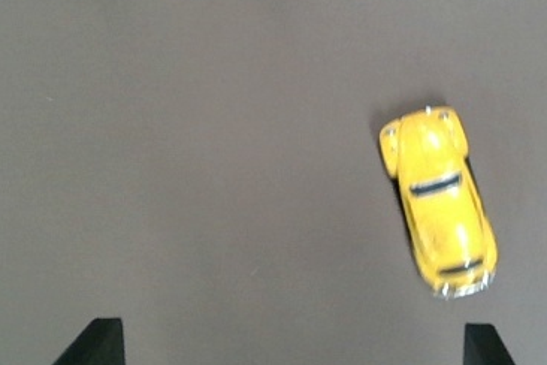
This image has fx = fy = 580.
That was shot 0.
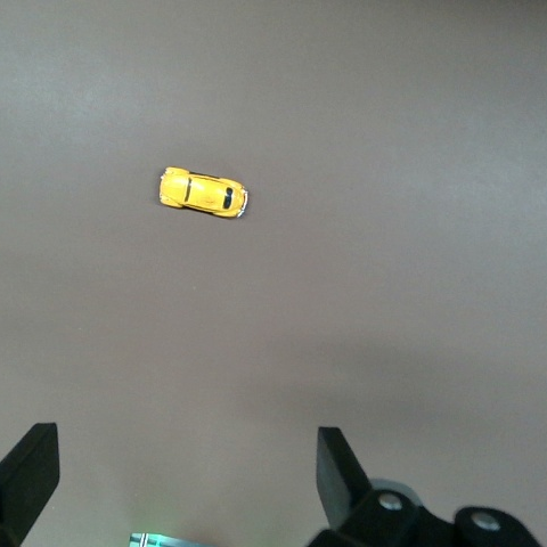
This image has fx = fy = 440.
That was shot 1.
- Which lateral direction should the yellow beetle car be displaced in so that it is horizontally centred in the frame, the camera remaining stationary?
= right
